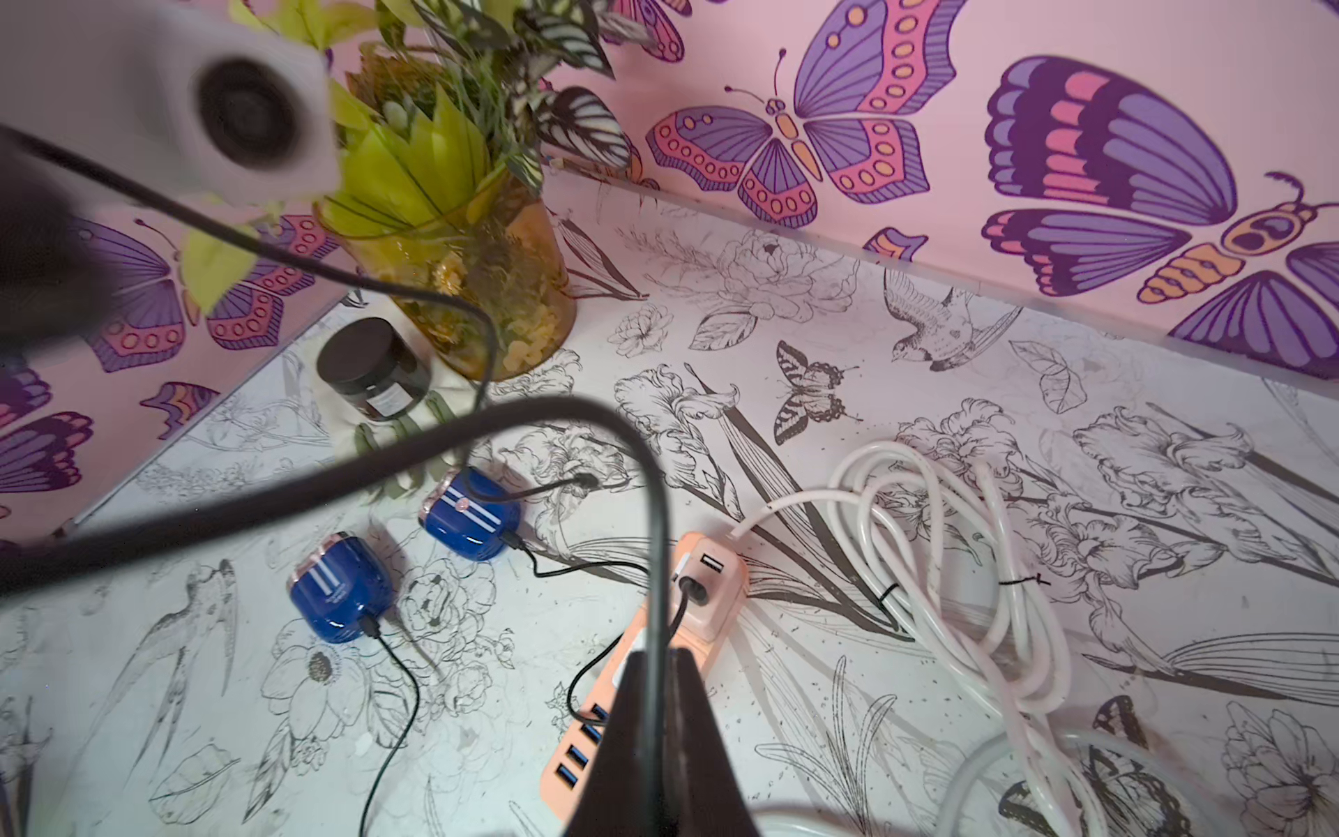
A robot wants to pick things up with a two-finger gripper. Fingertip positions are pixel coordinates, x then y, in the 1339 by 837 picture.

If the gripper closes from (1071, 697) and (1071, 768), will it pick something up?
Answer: No

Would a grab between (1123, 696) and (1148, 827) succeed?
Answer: Yes

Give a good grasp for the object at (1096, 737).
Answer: [[1124, 718], [1130, 791]]

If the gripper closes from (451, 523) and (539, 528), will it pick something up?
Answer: No

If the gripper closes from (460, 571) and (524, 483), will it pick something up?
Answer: Yes

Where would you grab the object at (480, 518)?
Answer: [[458, 575], [515, 479]]

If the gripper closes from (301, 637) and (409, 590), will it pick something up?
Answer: Yes

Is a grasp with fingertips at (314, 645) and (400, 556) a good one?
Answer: Yes

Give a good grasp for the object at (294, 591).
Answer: [[315, 644], [402, 561]]

